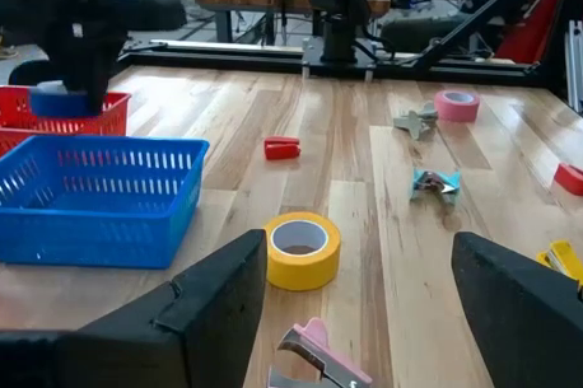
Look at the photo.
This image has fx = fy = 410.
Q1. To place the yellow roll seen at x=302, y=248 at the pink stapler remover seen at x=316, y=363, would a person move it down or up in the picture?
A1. down

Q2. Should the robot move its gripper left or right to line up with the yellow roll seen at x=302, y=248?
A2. left

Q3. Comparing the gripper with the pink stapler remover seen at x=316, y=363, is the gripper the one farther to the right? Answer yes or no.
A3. yes

